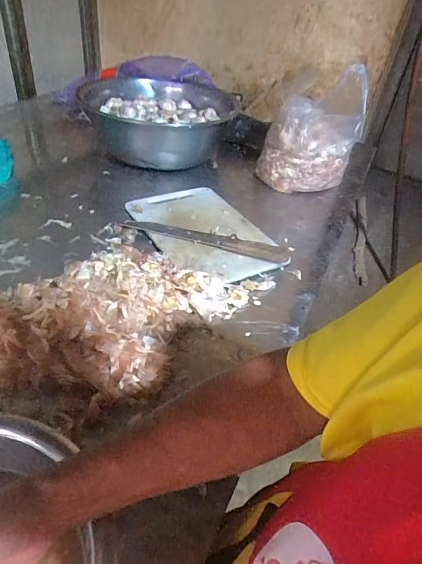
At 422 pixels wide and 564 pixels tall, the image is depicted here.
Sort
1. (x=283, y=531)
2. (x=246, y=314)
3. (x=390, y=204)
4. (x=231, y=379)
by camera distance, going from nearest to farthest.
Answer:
(x=283, y=531) → (x=231, y=379) → (x=246, y=314) → (x=390, y=204)

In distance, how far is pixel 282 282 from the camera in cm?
76.5

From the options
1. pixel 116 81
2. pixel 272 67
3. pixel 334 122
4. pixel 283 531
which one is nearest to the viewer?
pixel 283 531

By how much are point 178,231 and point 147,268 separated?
5.58 inches

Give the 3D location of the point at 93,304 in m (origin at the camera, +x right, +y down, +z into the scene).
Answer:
(-0.179, 0.034, 0.583)

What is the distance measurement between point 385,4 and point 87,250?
1.213 meters

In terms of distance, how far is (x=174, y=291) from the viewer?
65.7 cm

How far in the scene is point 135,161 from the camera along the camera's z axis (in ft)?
3.290

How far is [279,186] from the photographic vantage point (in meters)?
1.033

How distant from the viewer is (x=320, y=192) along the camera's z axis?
1066 millimetres

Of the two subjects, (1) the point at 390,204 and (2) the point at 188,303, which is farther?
(1) the point at 390,204

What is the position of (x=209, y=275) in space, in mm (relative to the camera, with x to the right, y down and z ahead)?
(-3, -13, 713)

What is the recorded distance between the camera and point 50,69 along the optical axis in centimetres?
134.1

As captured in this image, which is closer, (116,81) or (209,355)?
(209,355)

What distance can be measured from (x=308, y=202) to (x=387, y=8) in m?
0.725

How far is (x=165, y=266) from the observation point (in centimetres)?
73.0

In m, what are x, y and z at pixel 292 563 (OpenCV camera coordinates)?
(0.052, 0.180, 0.244)

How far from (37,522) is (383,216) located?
7.562 feet

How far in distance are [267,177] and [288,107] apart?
7.29 inches

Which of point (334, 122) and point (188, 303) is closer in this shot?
point (188, 303)

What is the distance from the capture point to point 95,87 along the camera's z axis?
106.7 centimetres

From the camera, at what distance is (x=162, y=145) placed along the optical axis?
0.958 meters

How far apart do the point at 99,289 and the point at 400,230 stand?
2.163 m
